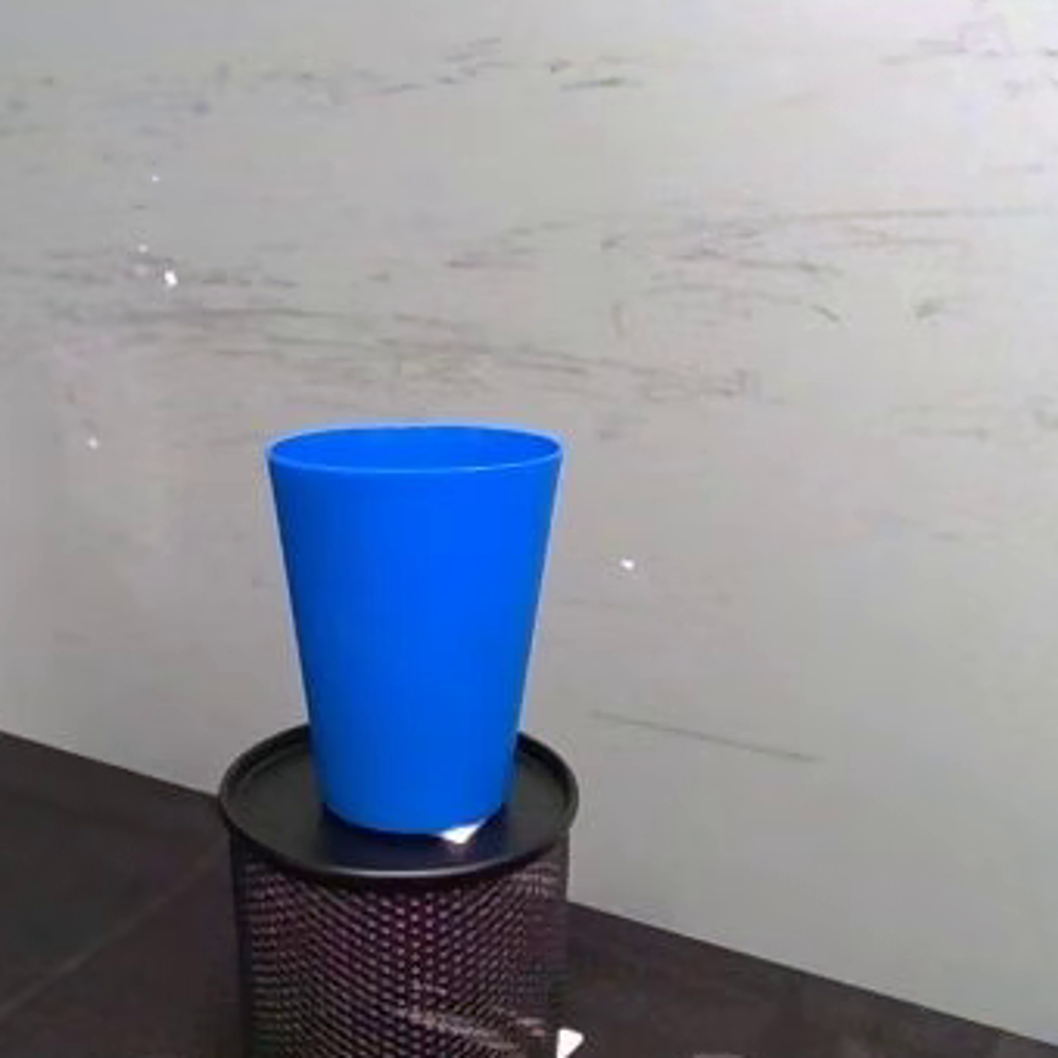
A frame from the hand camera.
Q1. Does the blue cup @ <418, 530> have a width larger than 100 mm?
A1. no

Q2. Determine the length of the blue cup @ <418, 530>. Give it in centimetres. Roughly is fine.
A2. ~10 cm

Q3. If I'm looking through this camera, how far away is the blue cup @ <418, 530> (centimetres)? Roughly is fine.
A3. ~24 cm

